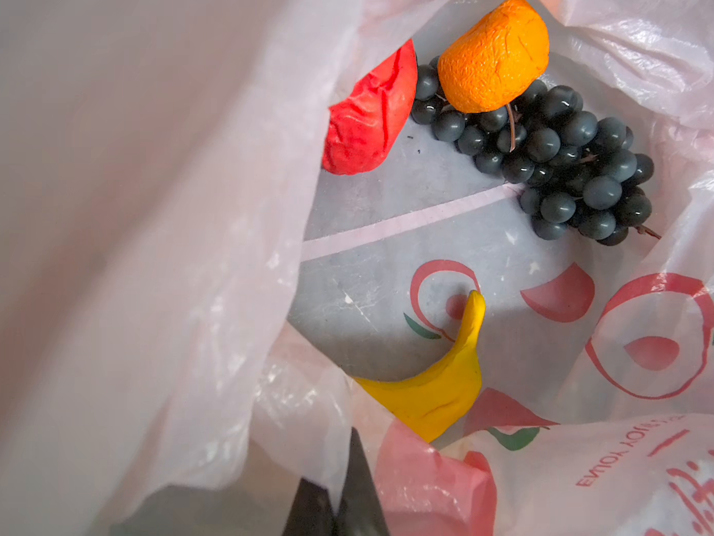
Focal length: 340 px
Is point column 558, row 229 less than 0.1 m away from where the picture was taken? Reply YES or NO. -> NO
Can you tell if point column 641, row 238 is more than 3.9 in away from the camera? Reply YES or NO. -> YES
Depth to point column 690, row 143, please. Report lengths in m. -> 0.213 m
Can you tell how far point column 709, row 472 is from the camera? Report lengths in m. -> 0.131 m
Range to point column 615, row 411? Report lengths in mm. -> 191 mm
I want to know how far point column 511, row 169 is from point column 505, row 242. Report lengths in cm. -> 4.3 cm
